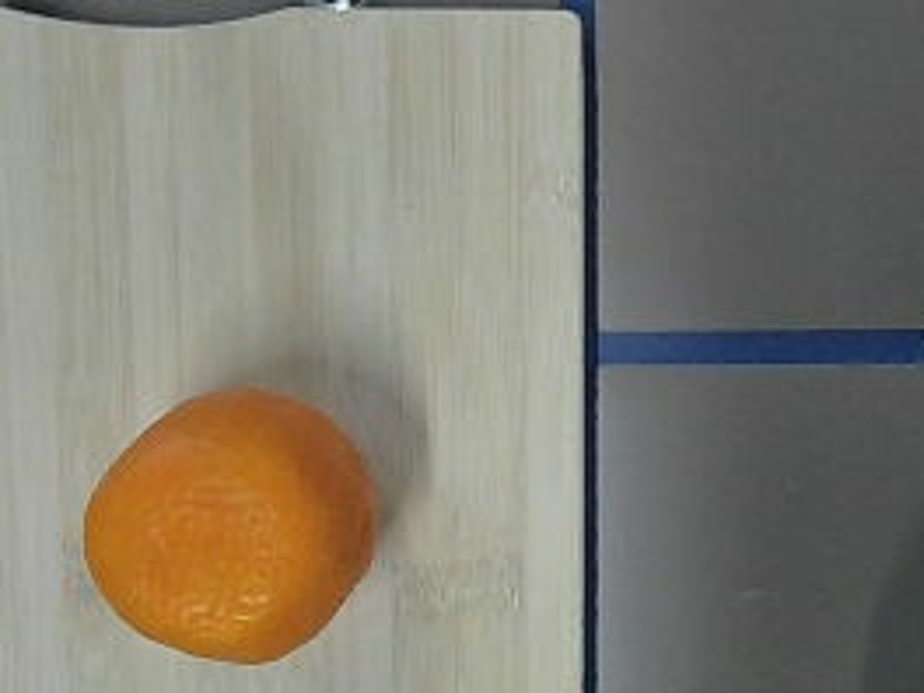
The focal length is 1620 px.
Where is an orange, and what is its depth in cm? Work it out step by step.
Pixel: (229, 526)
Edges: (134, 628), (335, 427)
Size in the image = √((335 − 134)² + (628 − 427)²) = 284 px
Real size ≈ 7.4 cm
Distance from the camera = focal length × real size / size in the image = 1620 × 7.4 / 284 = 42.2 cm
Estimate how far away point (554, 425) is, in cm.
47.0
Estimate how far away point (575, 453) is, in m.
0.471
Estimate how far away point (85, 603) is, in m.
0.479
